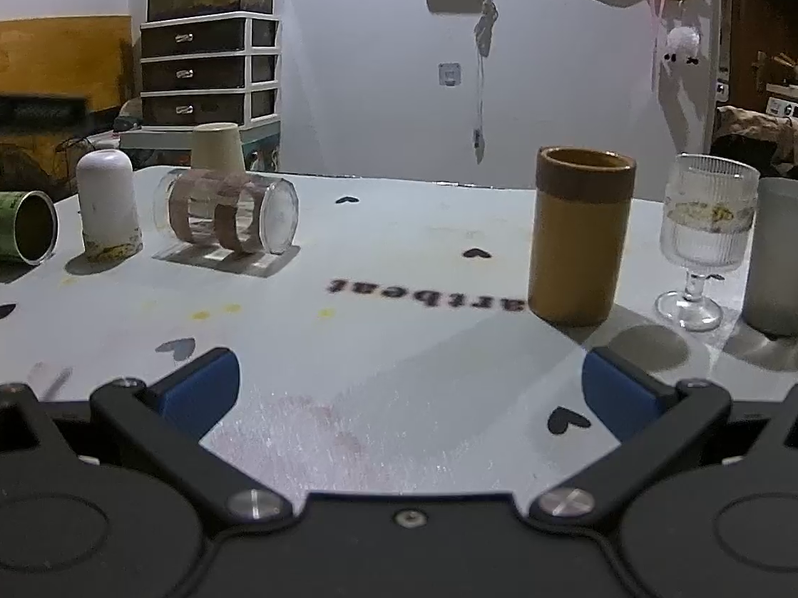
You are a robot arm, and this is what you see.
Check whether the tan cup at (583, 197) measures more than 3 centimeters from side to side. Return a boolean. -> True
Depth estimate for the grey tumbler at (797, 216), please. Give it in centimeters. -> 31.1
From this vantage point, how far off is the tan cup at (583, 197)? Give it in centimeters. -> 34.0
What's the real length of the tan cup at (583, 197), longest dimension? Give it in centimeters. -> 13.2
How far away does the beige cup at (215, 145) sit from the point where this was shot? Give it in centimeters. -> 57.0
